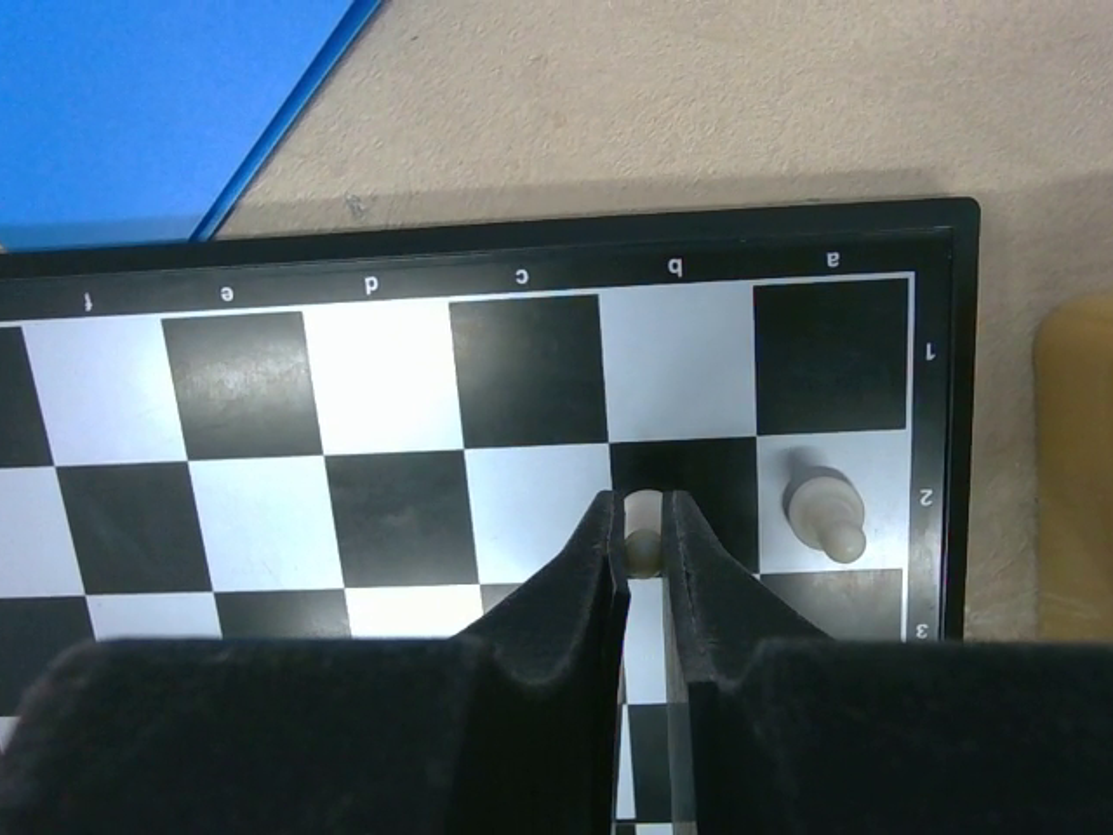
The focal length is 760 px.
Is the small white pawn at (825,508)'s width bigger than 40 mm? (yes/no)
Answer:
No.
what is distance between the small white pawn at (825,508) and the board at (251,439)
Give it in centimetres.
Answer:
12.5 cm.
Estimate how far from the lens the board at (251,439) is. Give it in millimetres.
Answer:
166 mm.
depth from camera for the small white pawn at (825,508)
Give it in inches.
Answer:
6.2 in.
